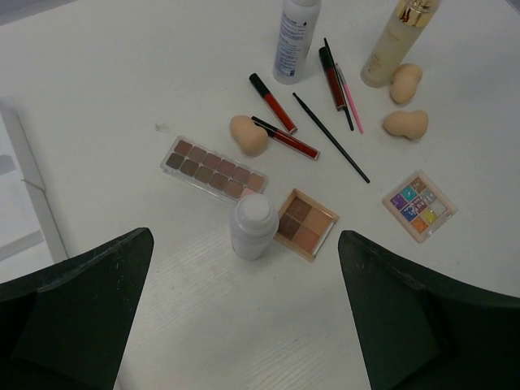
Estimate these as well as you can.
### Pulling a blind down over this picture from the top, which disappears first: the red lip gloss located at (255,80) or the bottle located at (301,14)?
The bottle

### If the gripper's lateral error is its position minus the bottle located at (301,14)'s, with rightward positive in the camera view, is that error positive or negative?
Negative

